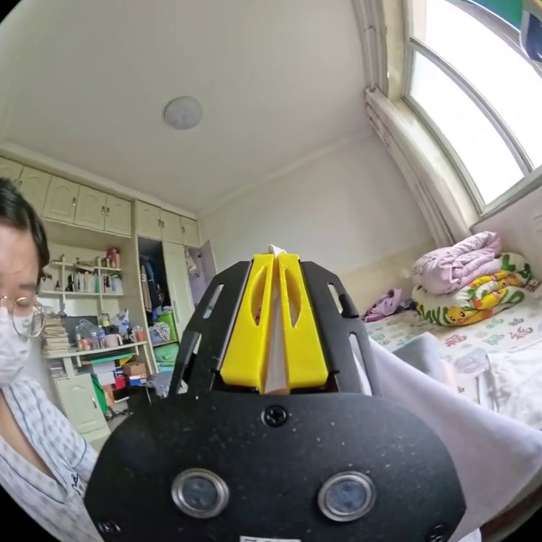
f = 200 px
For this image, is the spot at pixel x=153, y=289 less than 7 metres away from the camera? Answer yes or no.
yes
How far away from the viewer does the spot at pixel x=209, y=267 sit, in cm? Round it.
roughly 477 centimetres
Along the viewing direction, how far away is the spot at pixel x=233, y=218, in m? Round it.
roughly 4.66 metres
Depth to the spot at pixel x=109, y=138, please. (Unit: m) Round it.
roughly 2.02 metres
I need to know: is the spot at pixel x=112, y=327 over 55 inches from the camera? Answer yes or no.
yes
